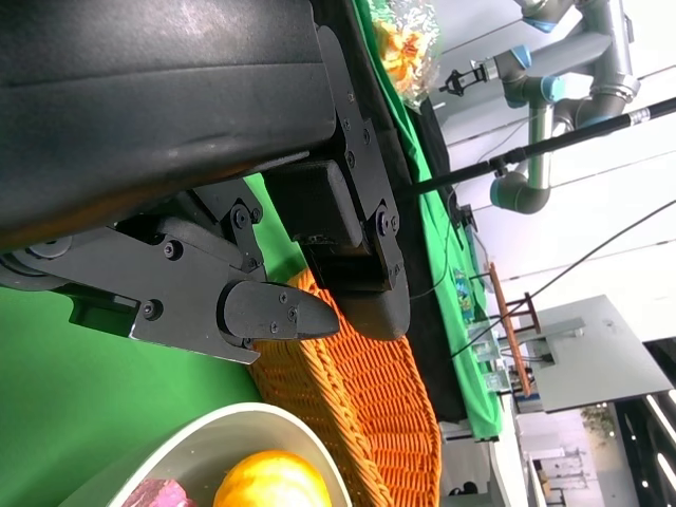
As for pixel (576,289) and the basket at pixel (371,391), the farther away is pixel (576,289).
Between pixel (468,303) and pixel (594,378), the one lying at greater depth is pixel (594,378).
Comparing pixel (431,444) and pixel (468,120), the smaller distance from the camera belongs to pixel (431,444).
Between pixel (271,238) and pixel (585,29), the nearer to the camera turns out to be pixel (271,238).
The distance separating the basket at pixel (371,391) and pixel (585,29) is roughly 61.6 inches.
